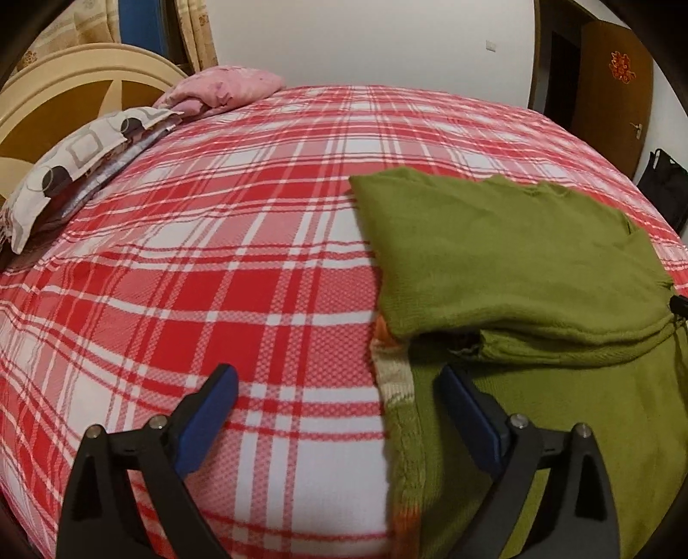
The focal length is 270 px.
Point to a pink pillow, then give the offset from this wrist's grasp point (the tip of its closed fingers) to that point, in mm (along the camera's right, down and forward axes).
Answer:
[224, 86], offset (-368, -714, 476)

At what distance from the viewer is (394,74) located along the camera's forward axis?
1.289m

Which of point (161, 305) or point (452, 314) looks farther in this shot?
point (161, 305)

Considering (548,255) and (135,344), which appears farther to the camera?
(548,255)

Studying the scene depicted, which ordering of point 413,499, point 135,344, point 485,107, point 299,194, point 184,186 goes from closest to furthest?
1. point 413,499
2. point 135,344
3. point 299,194
4. point 184,186
5. point 485,107

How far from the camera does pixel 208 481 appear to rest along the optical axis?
0.083 meters

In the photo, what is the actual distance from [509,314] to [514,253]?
8.0 cm

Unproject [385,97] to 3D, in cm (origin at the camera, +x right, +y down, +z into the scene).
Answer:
(14.2, -55.7, 58.7)

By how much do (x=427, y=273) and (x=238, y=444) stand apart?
0.119m

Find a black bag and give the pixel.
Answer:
(664, 189)

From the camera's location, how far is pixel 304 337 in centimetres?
13.0

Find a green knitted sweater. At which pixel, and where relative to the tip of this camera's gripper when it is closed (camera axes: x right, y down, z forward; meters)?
(516, 250), offset (0.127, -0.065, 0.021)

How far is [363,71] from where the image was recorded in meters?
1.272

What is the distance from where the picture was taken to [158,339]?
0.429 ft

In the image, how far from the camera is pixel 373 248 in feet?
0.542

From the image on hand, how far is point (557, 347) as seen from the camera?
0.100 metres

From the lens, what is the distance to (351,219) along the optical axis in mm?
193

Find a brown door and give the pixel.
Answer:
[611,95]

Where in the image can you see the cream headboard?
[65,99]

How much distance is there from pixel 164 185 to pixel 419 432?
0.392 metres

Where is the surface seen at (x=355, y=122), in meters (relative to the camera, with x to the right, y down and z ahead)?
(0.032, -0.285, 0.372)

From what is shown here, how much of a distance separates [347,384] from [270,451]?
46mm
